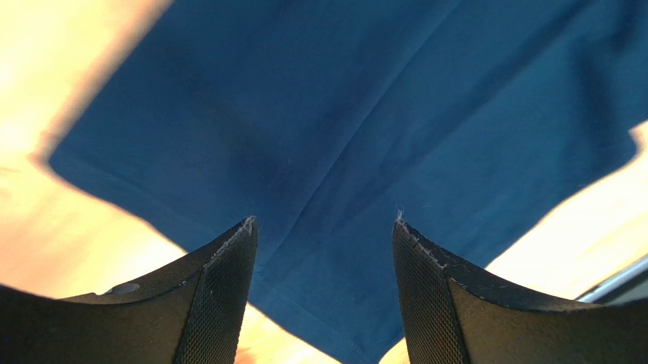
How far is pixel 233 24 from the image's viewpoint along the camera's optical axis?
18.9 cm

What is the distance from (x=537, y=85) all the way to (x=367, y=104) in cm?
11.7

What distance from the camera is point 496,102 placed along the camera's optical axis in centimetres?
22.6

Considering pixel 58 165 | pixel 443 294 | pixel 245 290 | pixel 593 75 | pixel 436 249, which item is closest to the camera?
pixel 443 294

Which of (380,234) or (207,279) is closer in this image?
(207,279)

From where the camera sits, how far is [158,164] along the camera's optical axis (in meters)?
0.213

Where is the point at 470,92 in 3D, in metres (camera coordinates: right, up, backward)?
(0.096, 0.058, -0.221)

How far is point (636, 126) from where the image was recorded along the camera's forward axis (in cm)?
24.6

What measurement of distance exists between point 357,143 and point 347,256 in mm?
88

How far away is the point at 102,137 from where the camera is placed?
0.203 metres

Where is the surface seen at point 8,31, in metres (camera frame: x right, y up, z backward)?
(-0.165, 0.079, -0.178)

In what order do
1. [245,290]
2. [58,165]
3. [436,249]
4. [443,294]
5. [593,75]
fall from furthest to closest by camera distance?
[593,75] → [58,165] → [245,290] → [436,249] → [443,294]

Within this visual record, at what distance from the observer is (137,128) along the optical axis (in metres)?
0.203

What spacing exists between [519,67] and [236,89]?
0.593ft

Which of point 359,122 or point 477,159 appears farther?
point 477,159

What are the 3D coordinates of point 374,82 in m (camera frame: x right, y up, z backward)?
(0.031, 0.062, -0.211)

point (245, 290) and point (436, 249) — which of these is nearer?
point (436, 249)

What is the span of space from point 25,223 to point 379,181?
23.3 centimetres

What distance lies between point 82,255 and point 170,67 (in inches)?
5.67

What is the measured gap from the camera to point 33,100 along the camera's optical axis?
0.191 m

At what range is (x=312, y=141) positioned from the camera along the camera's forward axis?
0.220 metres

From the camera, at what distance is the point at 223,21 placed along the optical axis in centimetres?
18.8

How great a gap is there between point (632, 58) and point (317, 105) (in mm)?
215
